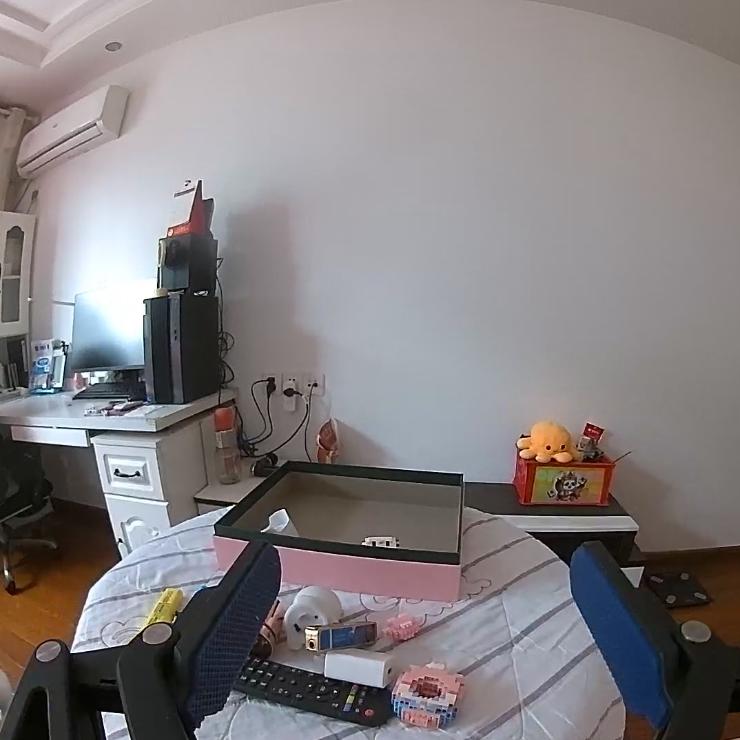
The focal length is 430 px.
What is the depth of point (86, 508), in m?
1.803
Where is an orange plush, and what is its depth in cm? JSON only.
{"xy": [547, 443], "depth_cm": 137.6}
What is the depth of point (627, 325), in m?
1.451
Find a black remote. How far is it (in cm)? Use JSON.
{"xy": [264, 679], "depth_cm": 28.0}
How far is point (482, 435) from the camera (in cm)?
157.9
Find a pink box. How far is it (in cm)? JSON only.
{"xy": [336, 505], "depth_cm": 63.6}
